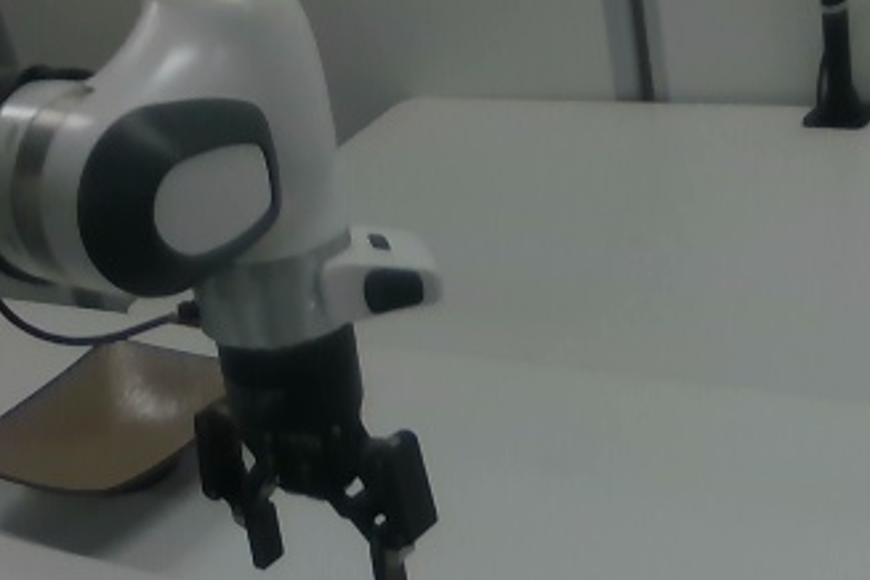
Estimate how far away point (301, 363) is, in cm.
84.9
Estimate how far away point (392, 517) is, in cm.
88.3
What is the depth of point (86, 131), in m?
0.717
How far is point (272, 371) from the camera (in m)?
0.848
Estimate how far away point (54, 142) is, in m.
0.724
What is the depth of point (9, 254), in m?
0.765
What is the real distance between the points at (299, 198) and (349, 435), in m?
0.139
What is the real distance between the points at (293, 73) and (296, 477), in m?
0.236
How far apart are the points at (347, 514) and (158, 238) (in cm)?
22.5
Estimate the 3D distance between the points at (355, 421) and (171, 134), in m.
0.215
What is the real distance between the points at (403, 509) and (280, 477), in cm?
8.5
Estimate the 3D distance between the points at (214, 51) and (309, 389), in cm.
18.8
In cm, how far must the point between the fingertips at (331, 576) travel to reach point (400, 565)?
6.0
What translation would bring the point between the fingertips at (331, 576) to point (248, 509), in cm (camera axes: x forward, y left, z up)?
-0.8, 4.7, 4.0
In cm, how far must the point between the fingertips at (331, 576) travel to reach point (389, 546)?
6.6
